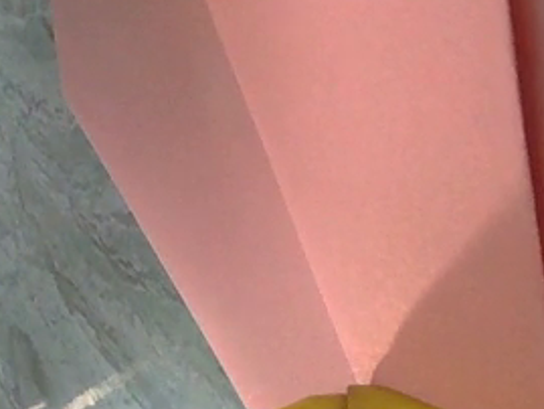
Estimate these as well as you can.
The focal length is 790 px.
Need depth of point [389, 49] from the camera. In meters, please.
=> 0.07 m
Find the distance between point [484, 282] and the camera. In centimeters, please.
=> 7 cm
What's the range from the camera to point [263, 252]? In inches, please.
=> 4 in
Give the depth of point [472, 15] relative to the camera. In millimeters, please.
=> 65 mm
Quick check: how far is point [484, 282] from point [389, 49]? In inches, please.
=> 1 in
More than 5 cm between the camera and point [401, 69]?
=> yep
